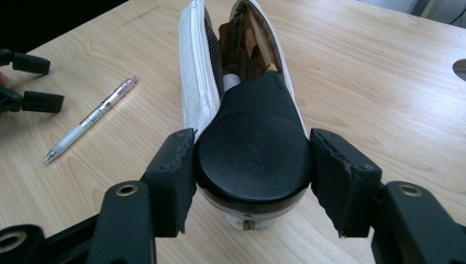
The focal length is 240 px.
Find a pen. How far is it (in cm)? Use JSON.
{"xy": [119, 92], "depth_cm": 30.6}
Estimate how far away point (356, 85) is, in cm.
28.5
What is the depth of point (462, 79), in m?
0.275
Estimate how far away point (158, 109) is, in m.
0.293
